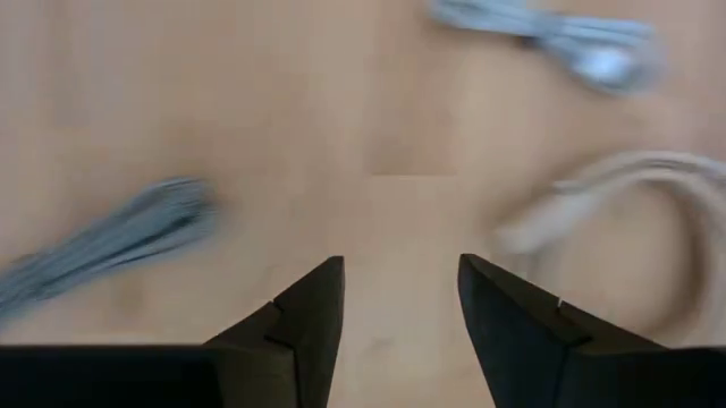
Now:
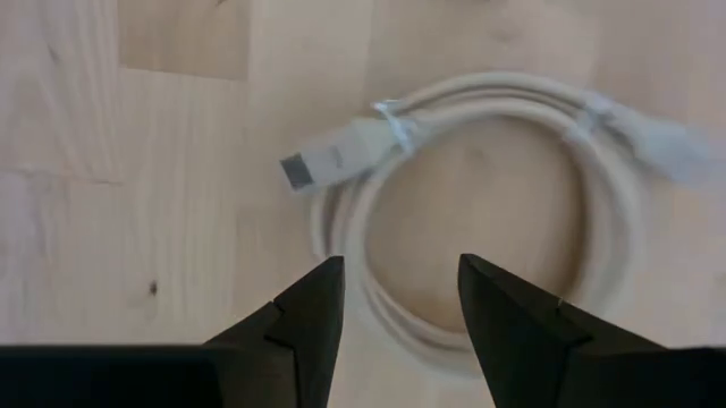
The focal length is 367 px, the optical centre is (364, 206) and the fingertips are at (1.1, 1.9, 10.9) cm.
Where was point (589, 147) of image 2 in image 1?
[703, 195]
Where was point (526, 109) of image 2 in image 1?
[663, 174]
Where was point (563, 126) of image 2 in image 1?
[686, 183]
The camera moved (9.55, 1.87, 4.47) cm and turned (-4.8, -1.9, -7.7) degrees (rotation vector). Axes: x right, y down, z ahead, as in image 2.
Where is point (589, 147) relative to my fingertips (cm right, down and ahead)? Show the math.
Match in image 1: (703, 195)
Lens distortion: small
With the camera's turn undone = (703, 195) rotated by (4.8, 1.9, 7.7) degrees = (727, 211)
Parallax in x = 727 - 589 = 138 px
Pixels from centre = 727 - 364 = 363 px
Depth = (focal length * move right - pixels from centre * move ahead) / parallax = (367 * 9.55 - 363 * 4.47) / 138 = (3504.85 - 1622.61) / 138 = 1882.24 / 138 = 13.6 cm
Right of the camera = (x - centre x) * depth / focal length = (589 - 364) * 13.6 / 367 = 8.3 cm
Down from the camera = (y - centre y) * depth / focal length = (147 - 206) * 13.6 / 367 = -2.2 cm
From the fingertips = (right, down, depth) - fingertips = (8.3, -2.2, 13.6) - (1.1, 1.9, 10.9) = (7.2, -4.1, 2.7) cm
Between the fingers? no
